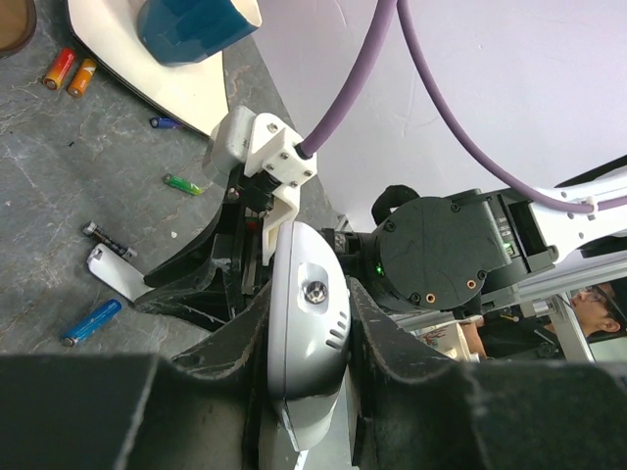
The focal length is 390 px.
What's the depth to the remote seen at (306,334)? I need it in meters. 0.083 meters or so.
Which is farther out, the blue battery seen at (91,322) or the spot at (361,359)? The more distant is the blue battery seen at (91,322).
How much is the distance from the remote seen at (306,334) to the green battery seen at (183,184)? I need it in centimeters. They're about 33.2 centimeters apart.
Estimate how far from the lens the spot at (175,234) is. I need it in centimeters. The depth is 36.0 centimeters.
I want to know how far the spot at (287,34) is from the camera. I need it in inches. Close to 29.0 inches.
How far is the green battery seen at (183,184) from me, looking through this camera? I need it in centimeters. About 37.9 centimeters.
